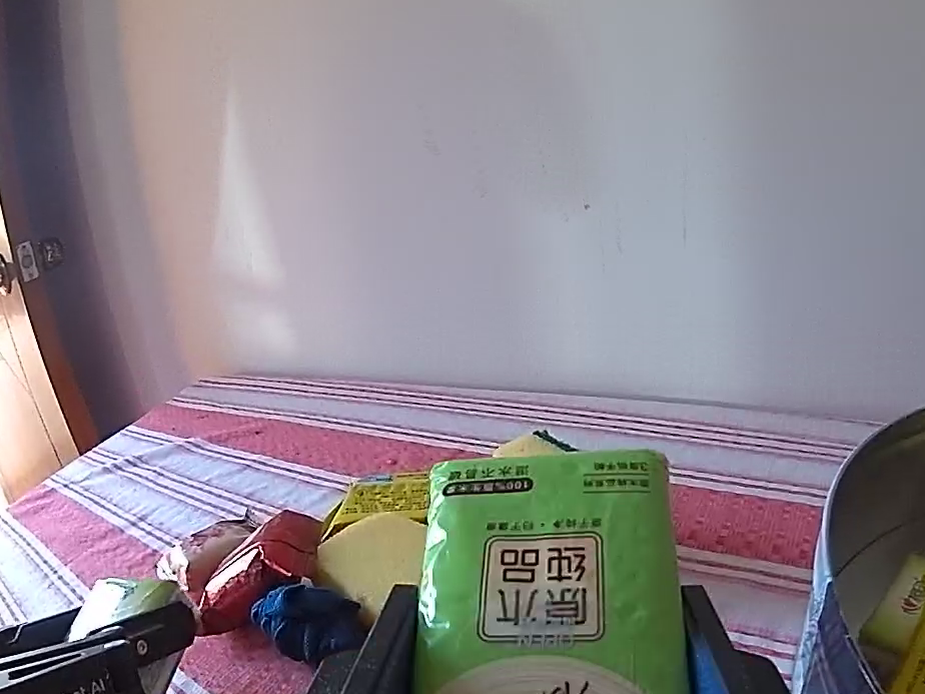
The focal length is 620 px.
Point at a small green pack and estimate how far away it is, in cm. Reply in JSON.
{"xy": [550, 649], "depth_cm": 9.4}
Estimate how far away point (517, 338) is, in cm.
45.8
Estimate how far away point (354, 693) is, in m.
0.082
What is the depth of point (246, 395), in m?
0.555
